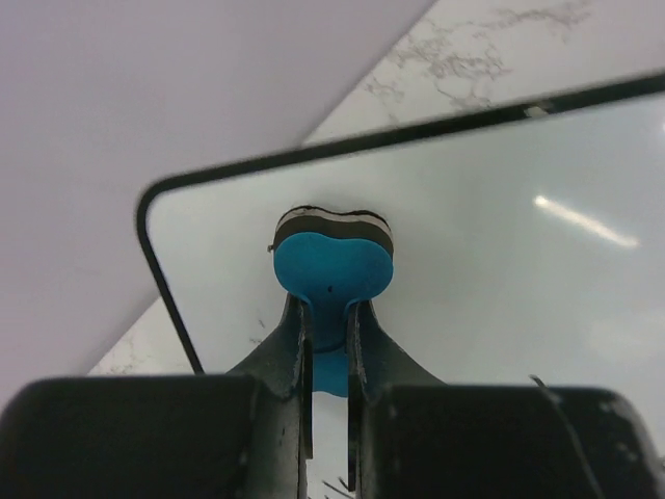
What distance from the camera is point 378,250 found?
0.387 feet

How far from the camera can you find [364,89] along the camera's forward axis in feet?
1.28

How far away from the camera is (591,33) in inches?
13.00

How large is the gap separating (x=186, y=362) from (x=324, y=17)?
32.0 centimetres

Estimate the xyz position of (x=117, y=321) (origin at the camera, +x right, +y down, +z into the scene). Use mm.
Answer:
(-218, 70, 400)

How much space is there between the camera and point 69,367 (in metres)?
0.40

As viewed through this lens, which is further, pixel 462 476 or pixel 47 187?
pixel 47 187

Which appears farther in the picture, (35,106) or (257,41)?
(257,41)

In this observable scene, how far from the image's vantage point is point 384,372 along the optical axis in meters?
0.08

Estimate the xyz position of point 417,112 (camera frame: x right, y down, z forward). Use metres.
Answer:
(0.071, -0.124, 0.365)

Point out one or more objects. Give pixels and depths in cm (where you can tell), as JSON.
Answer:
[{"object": "small blue eraser", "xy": [333, 264], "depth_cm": 12.0}, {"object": "board", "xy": [499, 229]}]

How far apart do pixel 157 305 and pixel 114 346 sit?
0.06 m

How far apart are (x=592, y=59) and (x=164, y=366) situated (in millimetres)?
456

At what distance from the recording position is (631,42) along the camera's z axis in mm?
318

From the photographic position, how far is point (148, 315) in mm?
403

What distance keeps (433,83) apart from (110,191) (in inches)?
11.25

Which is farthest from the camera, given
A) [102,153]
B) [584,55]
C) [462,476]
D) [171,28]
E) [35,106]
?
[584,55]

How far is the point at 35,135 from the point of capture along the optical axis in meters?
0.24
